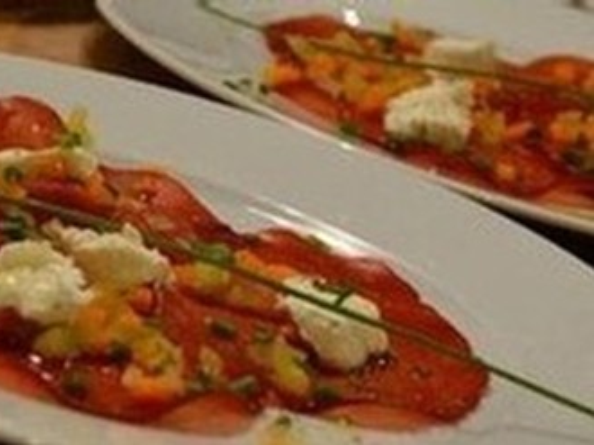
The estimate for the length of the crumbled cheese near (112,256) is 34 mm.
